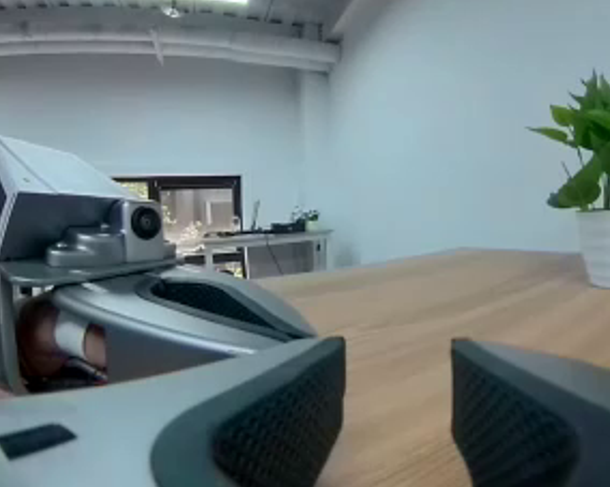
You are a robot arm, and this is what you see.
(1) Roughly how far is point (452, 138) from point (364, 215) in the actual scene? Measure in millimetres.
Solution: 1083mm
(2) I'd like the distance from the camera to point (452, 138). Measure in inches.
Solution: 56.1in
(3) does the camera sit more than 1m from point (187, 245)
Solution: Yep
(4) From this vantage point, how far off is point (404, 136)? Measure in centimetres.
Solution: 181.5cm
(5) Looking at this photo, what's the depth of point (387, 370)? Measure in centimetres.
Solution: 24.1cm
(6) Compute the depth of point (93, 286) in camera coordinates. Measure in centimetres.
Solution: 13.1cm
